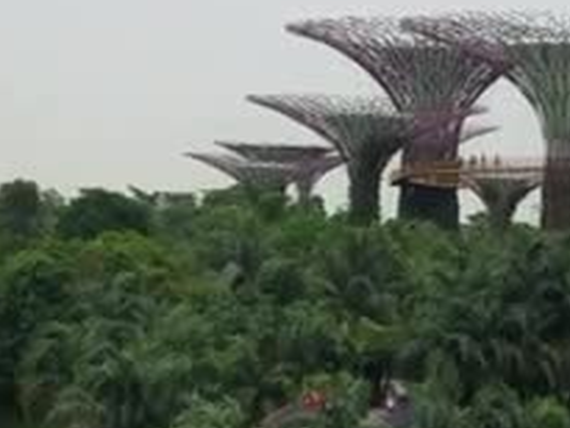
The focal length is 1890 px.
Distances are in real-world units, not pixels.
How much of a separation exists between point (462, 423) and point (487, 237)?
1426cm

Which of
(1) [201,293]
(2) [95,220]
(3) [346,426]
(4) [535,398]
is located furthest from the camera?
(2) [95,220]

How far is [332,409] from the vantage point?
2429cm

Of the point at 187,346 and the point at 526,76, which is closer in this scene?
the point at 187,346

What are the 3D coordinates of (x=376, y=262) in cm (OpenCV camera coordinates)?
(179, 95, 3704)

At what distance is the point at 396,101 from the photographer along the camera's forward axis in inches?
2212

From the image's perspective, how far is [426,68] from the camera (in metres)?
54.7

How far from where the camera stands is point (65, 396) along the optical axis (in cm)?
2853

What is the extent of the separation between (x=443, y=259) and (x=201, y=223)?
1402cm

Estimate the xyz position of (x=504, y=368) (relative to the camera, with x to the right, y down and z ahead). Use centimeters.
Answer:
(341, 240, 2932)

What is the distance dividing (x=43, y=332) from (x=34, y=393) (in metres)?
1.58

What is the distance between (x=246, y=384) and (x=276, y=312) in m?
4.28

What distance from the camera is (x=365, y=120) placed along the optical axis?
60660 mm

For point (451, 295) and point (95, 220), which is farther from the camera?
point (95, 220)

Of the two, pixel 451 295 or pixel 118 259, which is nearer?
pixel 451 295

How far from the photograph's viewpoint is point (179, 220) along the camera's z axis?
173 ft

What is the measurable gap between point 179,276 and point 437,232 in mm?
10158

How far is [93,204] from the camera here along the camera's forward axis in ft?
160

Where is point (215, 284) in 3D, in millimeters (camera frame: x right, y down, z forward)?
(-1355, 1392, 37380)

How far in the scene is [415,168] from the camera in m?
58.0

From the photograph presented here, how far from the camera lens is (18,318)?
34.6 metres

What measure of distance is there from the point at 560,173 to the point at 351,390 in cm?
2488

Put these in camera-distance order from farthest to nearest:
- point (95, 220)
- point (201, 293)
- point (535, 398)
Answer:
point (95, 220)
point (201, 293)
point (535, 398)
